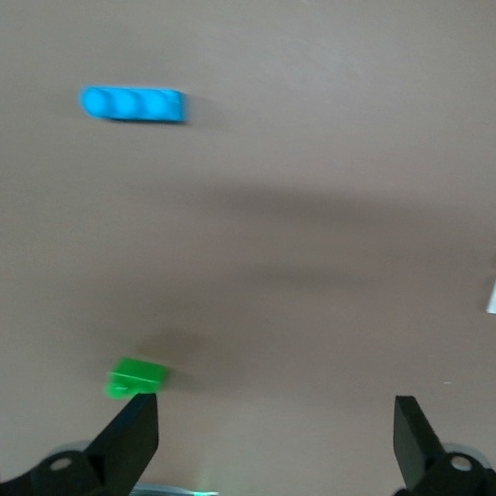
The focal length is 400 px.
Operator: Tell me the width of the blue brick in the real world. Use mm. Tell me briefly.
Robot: 34 mm
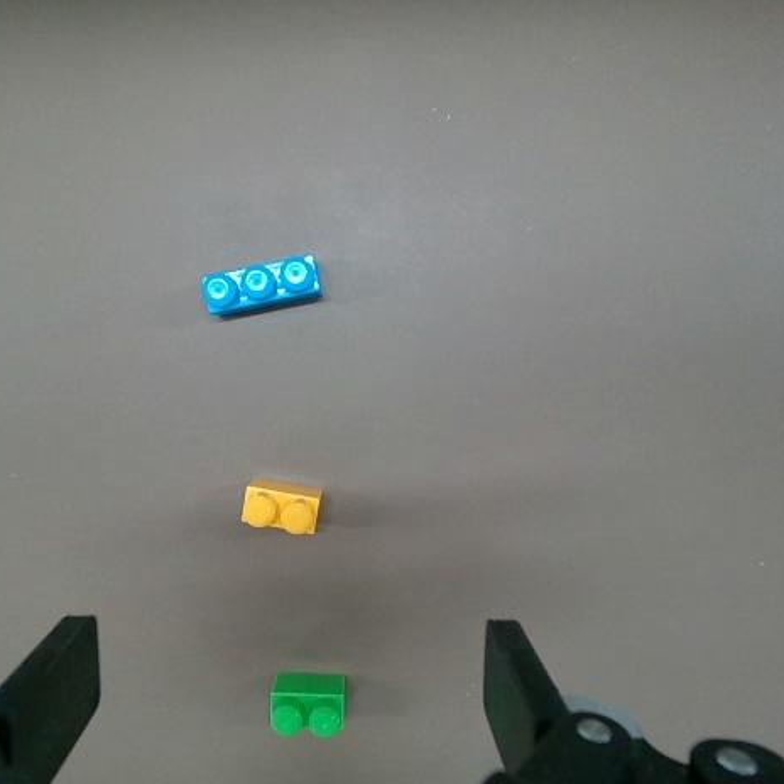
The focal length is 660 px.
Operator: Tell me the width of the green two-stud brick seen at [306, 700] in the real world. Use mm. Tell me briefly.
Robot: 63 mm
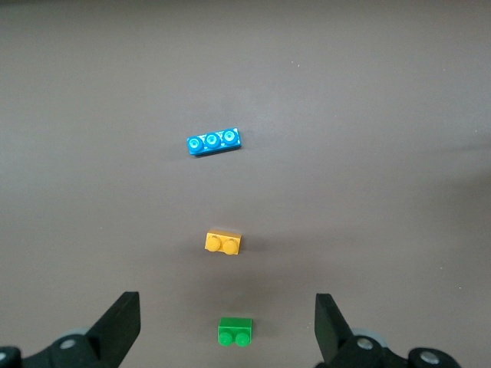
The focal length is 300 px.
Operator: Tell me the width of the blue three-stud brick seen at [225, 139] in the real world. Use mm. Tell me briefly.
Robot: 36 mm
